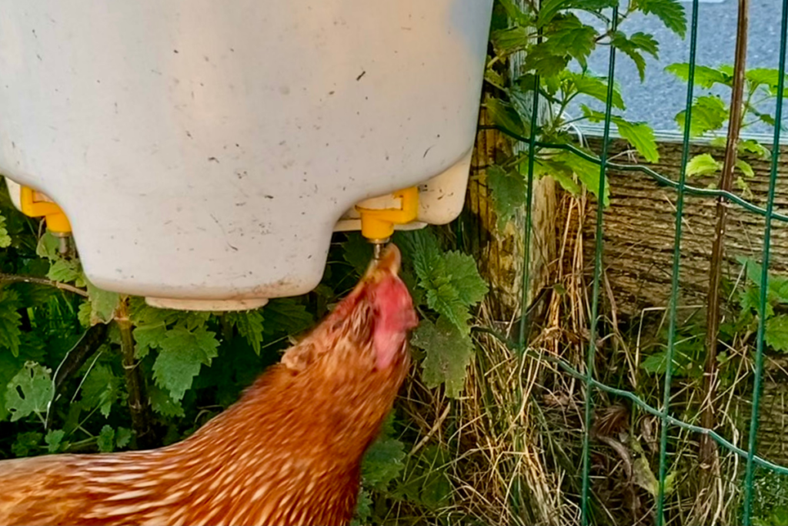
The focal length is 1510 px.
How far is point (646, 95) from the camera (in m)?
1.771
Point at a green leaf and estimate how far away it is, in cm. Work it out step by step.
Location: (444, 354)
Edges: (428, 319), (456, 397)
Size in pixels = sqrt((456 - 428)^2 + (397 - 319)^2) = 83 px
Physical size ≈ 7.4 cm
Depth = focal length * physical size / size in pixels = 1510 * 7.4 / 83 = 134.6 cm
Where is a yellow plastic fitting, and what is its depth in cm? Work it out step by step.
Location: (389, 216)
Edges: (361, 232), (418, 198)
Size in pixels = sqrt((418 - 361)^2 + (232 - 198)^2) = 66 px
Physical size ≈ 4.9 cm
Depth = focal length * physical size / size in pixels = 1510 * 4.9 / 66 = 112.1 cm
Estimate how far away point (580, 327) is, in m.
1.585
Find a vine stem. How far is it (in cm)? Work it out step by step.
Location: (134, 378)
Edges: (121, 299), (145, 447)
Size in pixels = sqrt((145 - 121)^2 + (447 - 299)^2) = 150 px
Physical size ≈ 13.9 cm
Depth = focal length * physical size / size in pixels = 1510 * 13.9 / 150 = 139.9 cm
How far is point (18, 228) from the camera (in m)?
1.398
